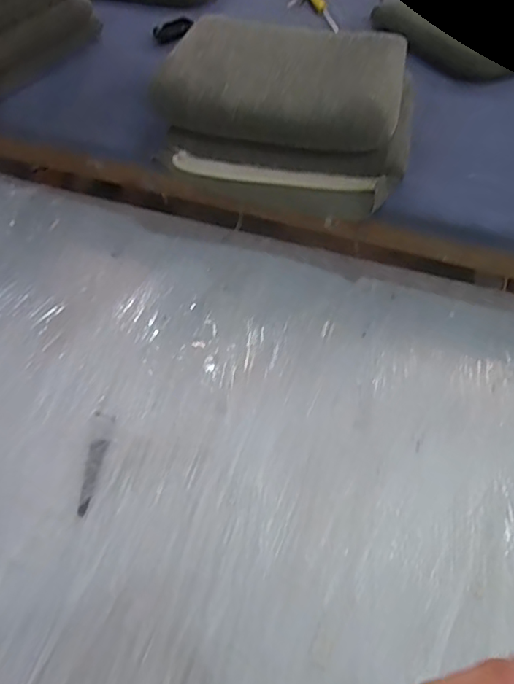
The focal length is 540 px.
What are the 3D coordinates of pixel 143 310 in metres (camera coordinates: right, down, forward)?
(-0.201, -0.056, 0.961)

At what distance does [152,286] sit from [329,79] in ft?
1.593

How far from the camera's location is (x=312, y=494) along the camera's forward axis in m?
0.750

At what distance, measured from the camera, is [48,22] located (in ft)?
3.720

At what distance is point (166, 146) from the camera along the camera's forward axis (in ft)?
3.248

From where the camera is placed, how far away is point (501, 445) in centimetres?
80.7

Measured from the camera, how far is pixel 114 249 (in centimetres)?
106.8

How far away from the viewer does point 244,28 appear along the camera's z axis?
42.89 inches

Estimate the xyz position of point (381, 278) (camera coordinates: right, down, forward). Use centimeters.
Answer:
(23.8, -12.1, 103.9)

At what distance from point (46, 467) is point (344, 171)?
68.7 cm

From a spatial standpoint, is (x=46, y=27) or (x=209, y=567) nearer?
(x=209, y=567)

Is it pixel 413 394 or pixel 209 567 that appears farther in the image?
pixel 413 394

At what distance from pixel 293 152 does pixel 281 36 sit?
311 millimetres

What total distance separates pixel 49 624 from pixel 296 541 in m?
0.317

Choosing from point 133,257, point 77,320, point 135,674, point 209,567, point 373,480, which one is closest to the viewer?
point 135,674

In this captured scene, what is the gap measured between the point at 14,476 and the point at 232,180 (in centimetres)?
63.4

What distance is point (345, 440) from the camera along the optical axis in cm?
80.1

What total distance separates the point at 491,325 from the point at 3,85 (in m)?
1.062

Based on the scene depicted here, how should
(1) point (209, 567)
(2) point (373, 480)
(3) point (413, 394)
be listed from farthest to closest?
(3) point (413, 394) > (2) point (373, 480) > (1) point (209, 567)

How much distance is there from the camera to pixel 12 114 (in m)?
1.085

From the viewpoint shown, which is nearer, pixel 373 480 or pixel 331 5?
pixel 373 480

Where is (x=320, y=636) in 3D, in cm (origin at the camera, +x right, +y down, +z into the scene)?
(7.6, 35.3, 64.9)

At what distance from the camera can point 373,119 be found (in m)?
0.882
